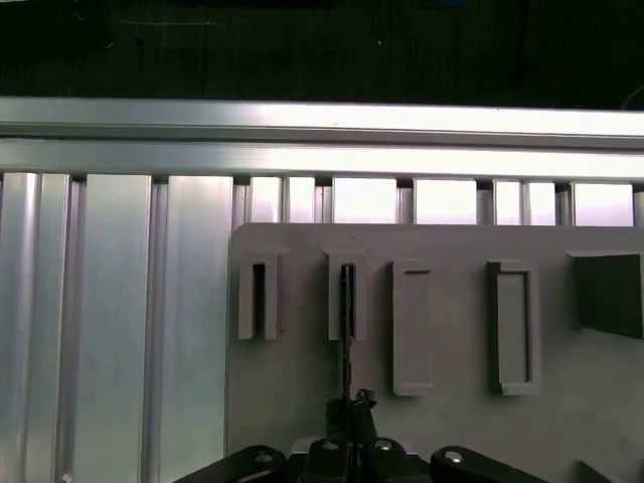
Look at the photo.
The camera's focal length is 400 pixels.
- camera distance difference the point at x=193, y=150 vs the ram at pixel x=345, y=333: 3 centimeters
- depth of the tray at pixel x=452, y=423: 18 centimeters
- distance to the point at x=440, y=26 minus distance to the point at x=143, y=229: 86 centimeters
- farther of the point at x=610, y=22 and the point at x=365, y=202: the point at x=610, y=22
